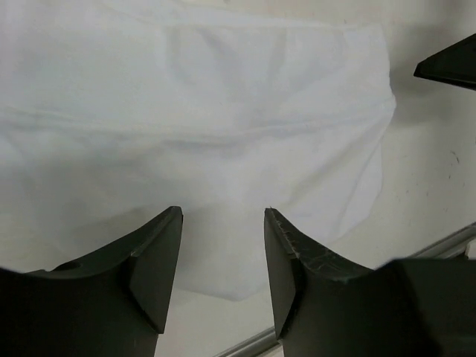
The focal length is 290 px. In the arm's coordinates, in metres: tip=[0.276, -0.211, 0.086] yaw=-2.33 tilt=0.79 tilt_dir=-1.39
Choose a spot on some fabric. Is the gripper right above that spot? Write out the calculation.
Fabric: at (143, 107)
Going straight down, the gripper lands at: (172, 180)
Gap right in the image: about -0.018 m
Gap up in the image: about 0.052 m
Image right, in the arm's axes = (cos(yaw), sin(yaw)) = (cos(-2.33), sin(-2.33)) = (-0.688, -0.725)
Image up, in the arm's axes = (-sin(yaw), cos(yaw)) = (0.725, -0.688)
Move = gap right * image right + gap up * image up = -0.018 * (-0.688, -0.725) + 0.052 * (0.725, -0.688) = (0.050, -0.023) m
Target = tip + move = (0.276, -0.211) + (0.050, -0.023) = (0.326, -0.234) m
Distance to move = sqrt(0.050^2 + (-0.023)^2) = 0.055 m
Lined up (within 0.02 m)? 0.055 >= 0.02, so no
